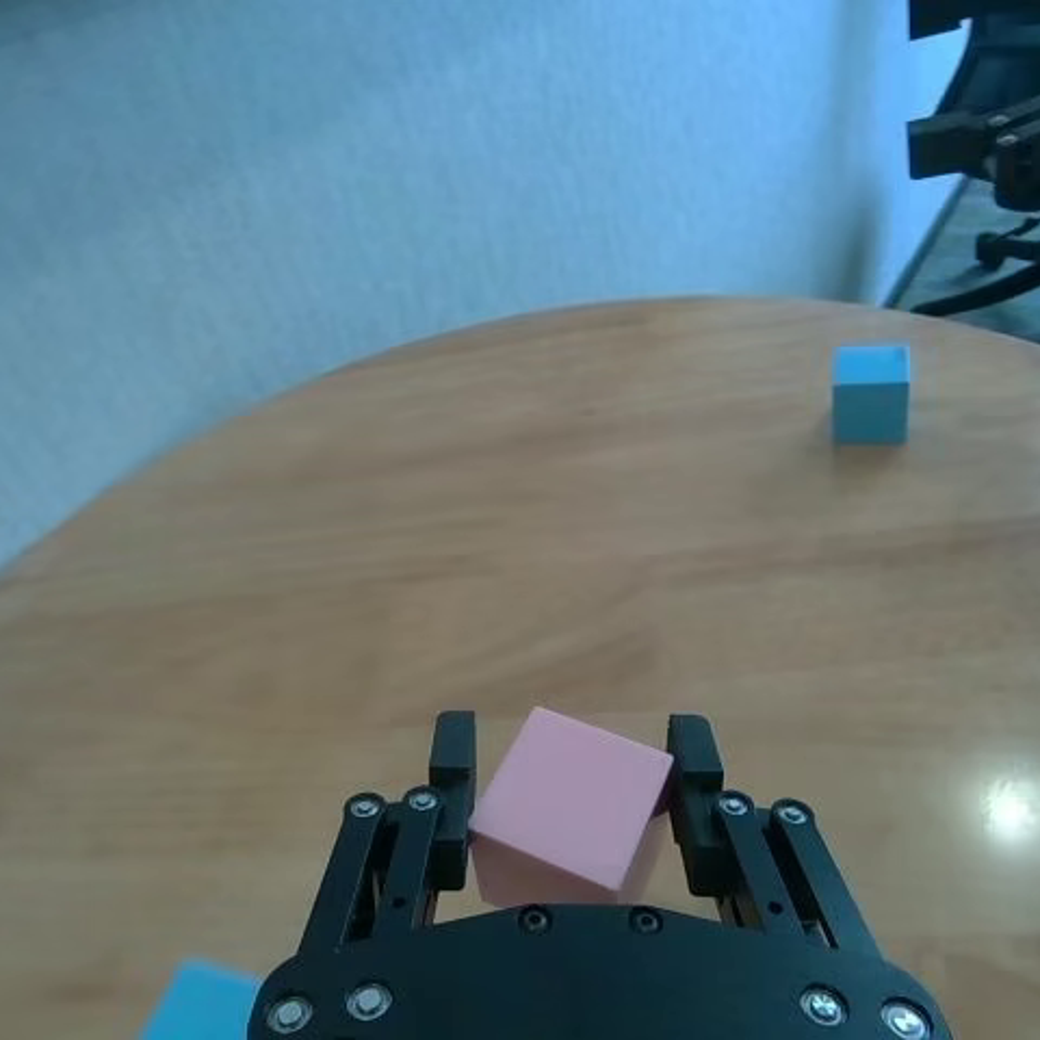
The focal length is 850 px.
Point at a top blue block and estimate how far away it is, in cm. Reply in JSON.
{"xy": [882, 362], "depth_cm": 35.2}
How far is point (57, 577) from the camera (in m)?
0.423
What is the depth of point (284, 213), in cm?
54.0
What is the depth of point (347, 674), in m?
0.327
